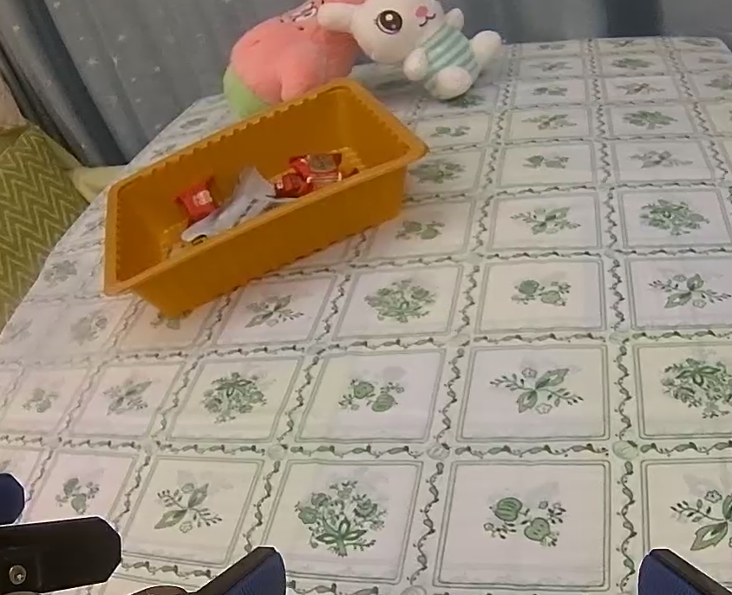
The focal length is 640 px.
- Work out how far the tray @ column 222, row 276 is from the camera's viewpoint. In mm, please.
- 516 millimetres
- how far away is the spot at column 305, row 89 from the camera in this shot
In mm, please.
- 662 millimetres
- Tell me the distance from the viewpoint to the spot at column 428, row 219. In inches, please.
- 21.1 inches
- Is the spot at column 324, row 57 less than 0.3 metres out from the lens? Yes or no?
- no
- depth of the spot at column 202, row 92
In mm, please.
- 1290 millimetres
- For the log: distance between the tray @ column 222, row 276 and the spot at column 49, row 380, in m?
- 0.185 metres
